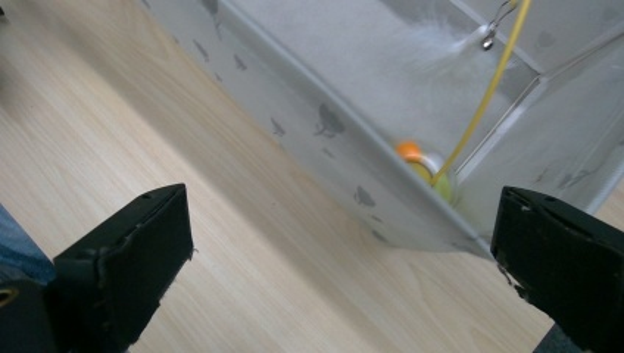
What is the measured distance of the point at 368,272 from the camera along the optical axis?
330 mm

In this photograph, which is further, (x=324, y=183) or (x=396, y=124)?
(x=396, y=124)

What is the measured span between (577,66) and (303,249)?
329mm

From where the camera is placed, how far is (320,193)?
0.345m

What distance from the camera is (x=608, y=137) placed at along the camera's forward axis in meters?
0.175

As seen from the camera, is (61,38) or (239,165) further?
(61,38)

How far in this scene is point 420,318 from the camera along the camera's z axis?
1.057 feet

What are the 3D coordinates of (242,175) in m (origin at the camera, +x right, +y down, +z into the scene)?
(-0.075, 0.000, 0.348)

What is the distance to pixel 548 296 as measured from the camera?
74 mm

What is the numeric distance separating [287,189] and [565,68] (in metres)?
0.319

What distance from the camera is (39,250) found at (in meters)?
0.372

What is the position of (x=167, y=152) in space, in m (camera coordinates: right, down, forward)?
(-0.160, -0.026, 0.353)

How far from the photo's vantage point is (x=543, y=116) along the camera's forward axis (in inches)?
11.33

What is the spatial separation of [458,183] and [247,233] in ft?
0.756

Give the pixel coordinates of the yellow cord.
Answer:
(483,105)

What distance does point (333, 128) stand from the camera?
17.1cm

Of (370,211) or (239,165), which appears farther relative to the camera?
(239,165)

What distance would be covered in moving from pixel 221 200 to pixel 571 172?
295 mm
